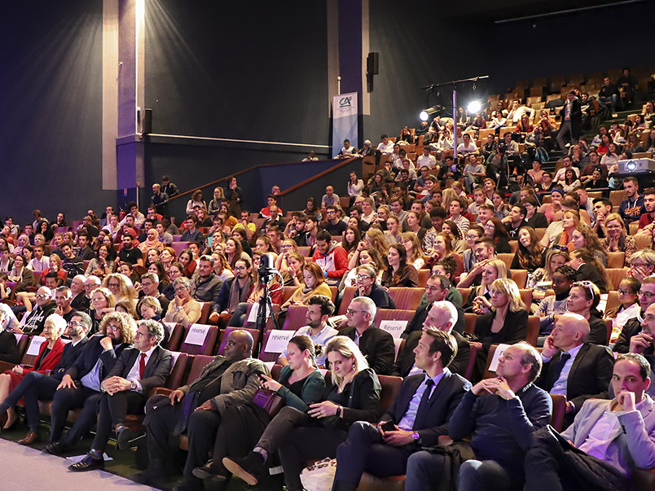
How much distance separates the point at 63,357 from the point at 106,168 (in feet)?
31.6

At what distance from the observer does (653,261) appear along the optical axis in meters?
4.93

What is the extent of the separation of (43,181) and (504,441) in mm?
13062

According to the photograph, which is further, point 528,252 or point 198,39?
point 198,39

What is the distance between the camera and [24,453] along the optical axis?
18.9ft

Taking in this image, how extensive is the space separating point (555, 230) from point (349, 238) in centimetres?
192

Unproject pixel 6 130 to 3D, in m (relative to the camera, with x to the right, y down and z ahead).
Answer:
(-5.75, -2.06, 15.10)

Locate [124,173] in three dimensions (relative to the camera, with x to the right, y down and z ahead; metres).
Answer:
(-3.68, -1.31, 15.39)

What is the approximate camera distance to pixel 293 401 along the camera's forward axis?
14.8 feet

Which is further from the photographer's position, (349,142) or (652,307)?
(349,142)

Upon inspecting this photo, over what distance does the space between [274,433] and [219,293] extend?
306 cm

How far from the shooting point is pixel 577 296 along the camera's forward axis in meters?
4.67

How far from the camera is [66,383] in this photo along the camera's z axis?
5802 mm

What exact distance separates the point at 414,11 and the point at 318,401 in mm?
14595

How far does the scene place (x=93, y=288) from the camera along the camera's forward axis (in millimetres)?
7640

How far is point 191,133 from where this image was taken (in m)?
15.8

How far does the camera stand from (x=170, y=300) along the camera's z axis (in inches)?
290

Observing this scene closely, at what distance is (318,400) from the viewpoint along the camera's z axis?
450cm

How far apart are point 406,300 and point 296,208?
7143mm

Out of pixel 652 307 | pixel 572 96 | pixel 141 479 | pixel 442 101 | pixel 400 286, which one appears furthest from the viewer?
pixel 442 101

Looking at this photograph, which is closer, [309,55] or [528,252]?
[528,252]

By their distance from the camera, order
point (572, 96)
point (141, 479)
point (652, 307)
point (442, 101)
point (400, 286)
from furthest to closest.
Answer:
point (442, 101) → point (572, 96) → point (400, 286) → point (141, 479) → point (652, 307)

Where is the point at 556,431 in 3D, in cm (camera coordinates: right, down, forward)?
(96, 79, 376)
